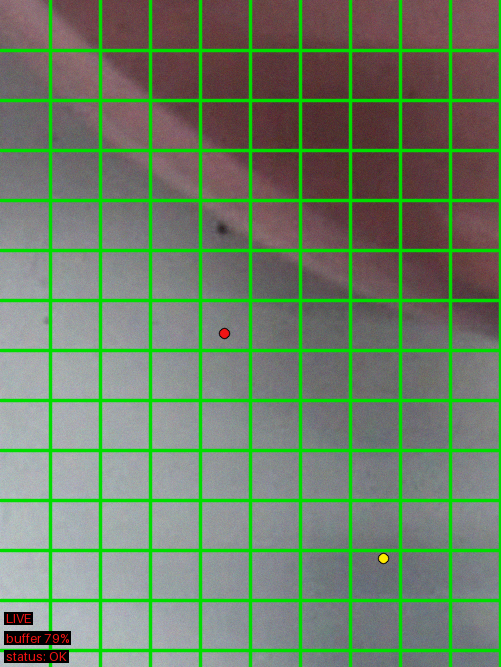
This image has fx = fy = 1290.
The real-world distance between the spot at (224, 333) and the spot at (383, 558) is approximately 3cm.
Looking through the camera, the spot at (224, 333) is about 13cm away.
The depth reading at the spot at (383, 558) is 13cm.
